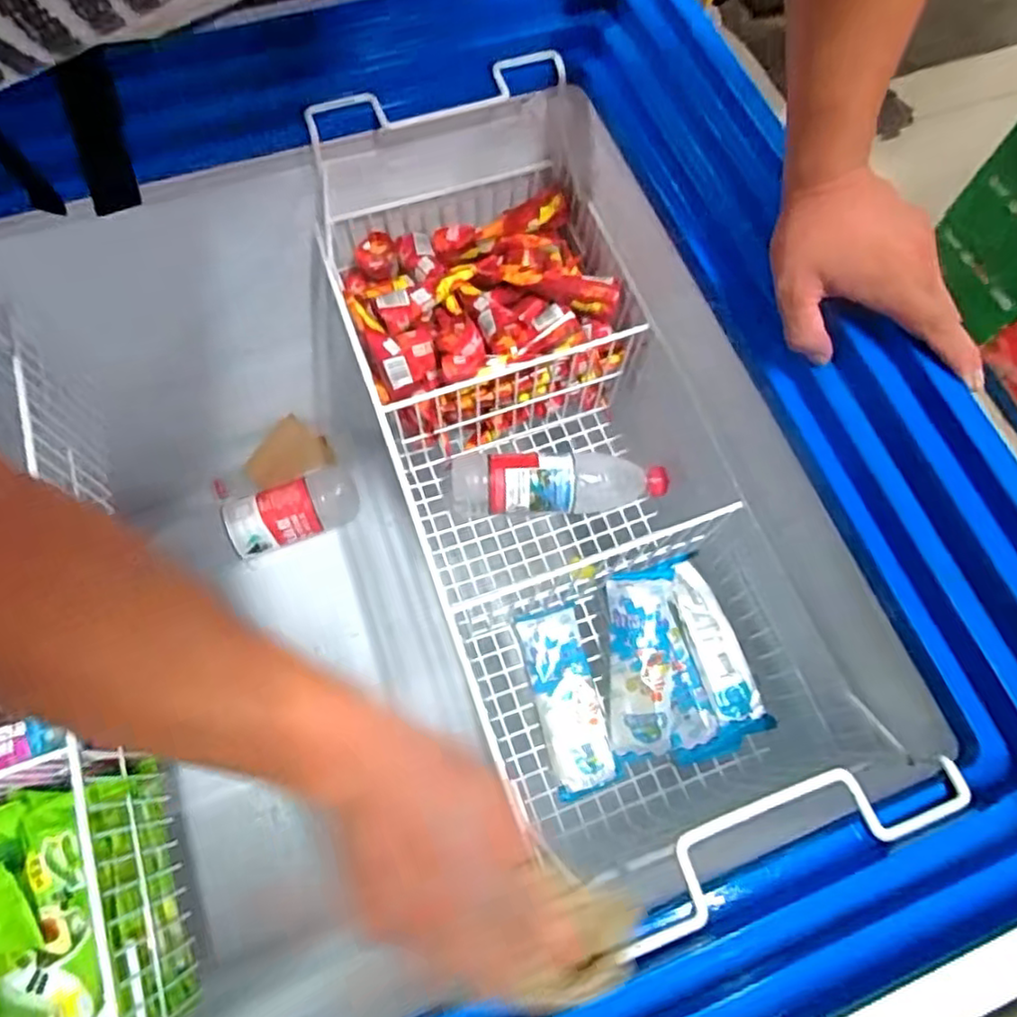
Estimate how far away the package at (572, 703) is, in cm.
65.3
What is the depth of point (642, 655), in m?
0.640
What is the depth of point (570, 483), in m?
0.677
